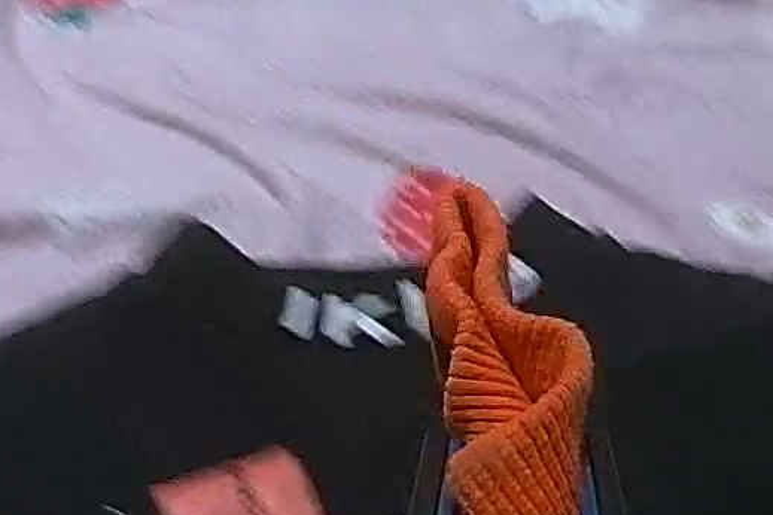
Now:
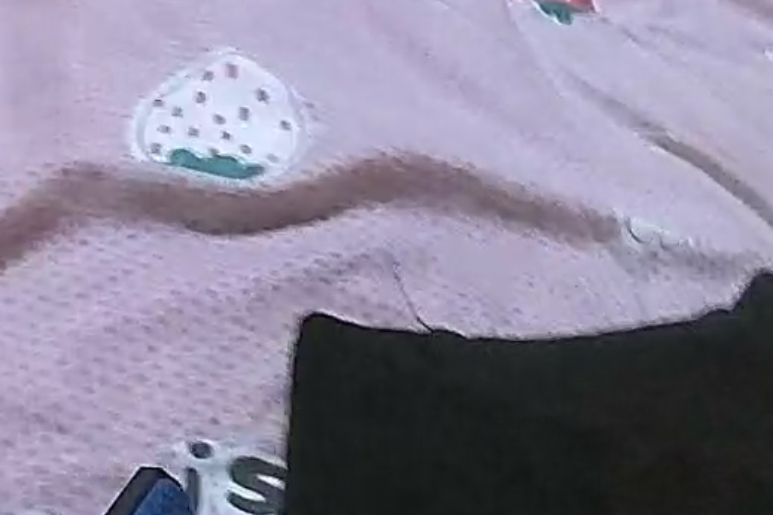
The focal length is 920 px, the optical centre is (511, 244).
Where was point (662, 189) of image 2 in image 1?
[125, 164]
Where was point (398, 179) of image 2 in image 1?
out of view
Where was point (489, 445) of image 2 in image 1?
out of view
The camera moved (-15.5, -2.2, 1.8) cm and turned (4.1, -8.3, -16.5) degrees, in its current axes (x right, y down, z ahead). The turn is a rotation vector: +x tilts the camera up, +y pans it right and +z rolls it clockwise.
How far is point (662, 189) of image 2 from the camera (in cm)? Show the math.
Match in image 1: (125, 164)
Lens distortion: too large to triangulate
Depth by eye: about 36.1 cm
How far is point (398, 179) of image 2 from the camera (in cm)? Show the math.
Match in image 1: out of view, so can't triangulate
Depth by eye: about 28.8 cm
